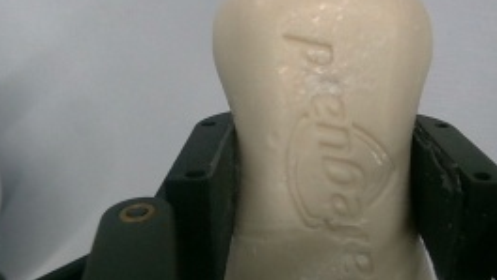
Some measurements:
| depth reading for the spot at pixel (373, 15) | 72 mm |
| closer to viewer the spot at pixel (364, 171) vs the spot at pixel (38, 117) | The spot at pixel (364, 171) |
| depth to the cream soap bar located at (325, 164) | 73 mm |
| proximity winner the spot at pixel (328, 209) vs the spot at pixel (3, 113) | The spot at pixel (328, 209) |
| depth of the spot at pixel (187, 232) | 74 mm |
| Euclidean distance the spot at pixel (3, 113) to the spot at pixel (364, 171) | 173 mm |
